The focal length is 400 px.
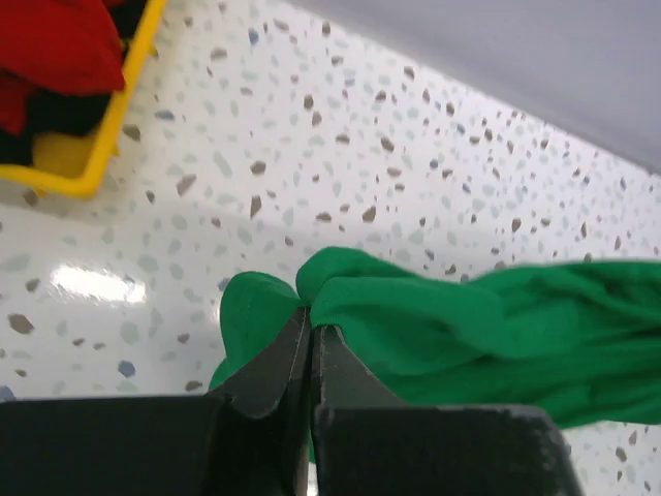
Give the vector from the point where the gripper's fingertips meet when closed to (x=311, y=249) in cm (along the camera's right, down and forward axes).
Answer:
(-2.0, -2.6, 29.6)

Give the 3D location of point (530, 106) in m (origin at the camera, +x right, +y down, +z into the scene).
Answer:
(0.307, -0.229, 0.634)

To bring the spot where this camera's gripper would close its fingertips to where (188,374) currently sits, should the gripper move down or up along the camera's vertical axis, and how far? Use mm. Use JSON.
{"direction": "down", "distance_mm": 90}

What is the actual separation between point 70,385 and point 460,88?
597 mm

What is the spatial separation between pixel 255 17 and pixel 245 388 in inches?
20.81

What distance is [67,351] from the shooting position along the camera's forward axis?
34.1 cm

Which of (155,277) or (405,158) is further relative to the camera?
(405,158)

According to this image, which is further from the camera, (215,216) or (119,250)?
(215,216)

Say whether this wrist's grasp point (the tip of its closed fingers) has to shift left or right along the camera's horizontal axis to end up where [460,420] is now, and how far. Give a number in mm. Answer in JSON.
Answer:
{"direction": "right", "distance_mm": 18}

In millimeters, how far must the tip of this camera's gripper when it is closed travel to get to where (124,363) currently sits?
284

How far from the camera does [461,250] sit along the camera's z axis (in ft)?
1.70

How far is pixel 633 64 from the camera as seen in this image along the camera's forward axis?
55.5 centimetres

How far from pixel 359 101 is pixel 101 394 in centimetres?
43.0

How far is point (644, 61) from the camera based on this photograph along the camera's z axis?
0.55 metres

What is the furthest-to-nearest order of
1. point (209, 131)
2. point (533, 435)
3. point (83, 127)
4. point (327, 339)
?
point (209, 131) > point (83, 127) > point (327, 339) > point (533, 435)

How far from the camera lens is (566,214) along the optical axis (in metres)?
0.61

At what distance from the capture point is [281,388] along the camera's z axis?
7.9 centimetres

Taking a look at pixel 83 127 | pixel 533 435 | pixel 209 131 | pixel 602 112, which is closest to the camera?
pixel 533 435

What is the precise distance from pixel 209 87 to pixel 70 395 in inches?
13.19

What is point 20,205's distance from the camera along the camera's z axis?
35.5cm

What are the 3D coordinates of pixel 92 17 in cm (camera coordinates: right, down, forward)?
(-18.2, -17.4, 29.5)

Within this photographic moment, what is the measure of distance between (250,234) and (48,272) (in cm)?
18.3

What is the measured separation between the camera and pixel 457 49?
1.889 ft

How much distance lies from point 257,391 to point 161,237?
0.35 metres

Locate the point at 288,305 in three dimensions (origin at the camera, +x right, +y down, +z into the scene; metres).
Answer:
(-0.021, 0.023, 0.171)

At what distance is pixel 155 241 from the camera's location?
388 mm

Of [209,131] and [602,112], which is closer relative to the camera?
[209,131]
